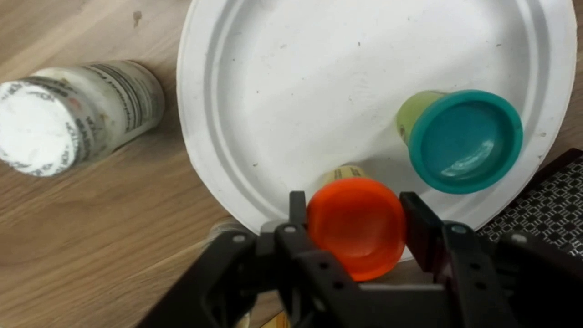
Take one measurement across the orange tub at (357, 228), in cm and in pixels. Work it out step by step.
Physical span: about 5.0 cm
Opposite edges: (321, 187), (399, 260)
Apparent span = sqrt((399 - 321)^2 + (260 - 187)^2) = 107 px
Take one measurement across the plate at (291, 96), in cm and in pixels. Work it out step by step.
Physical span: about 21.7 cm
Opposite edges: (180, 116), (564, 116)
Apparent span = 564 - 180 = 384 px
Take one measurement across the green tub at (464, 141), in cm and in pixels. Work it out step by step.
Physical span: about 5.0 cm
Opposite edges: (458, 91), (460, 194)
Apparent span = sqrt((460 - 458)^2 + (194 - 91)^2) = 103 px
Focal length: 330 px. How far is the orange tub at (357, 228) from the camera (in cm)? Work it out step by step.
Depth = focal length * physical span / apparent span = 330 * 5.0 / 107 = 15.4 cm
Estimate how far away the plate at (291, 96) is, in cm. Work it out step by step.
Depth = focal length * physical span / apparent span = 330 * 21.7 / 384 = 18.6 cm
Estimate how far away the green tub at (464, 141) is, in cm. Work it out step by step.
Depth = focal length * physical span / apparent span = 330 * 5.0 / 103 = 16.0 cm
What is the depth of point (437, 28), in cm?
18.8
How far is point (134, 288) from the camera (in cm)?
26.7
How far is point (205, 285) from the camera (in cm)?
9.4
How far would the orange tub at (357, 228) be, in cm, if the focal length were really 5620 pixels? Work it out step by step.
Depth = focal length * physical span / apparent span = 5620 * 5.0 / 107 = 262.6 cm
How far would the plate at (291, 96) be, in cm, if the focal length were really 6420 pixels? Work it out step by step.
Depth = focal length * physical span / apparent span = 6420 * 21.7 / 384 = 362.8 cm
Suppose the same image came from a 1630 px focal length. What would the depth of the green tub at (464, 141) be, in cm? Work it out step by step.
Depth = focal length * physical span / apparent span = 1630 * 5.0 / 103 = 79.1 cm
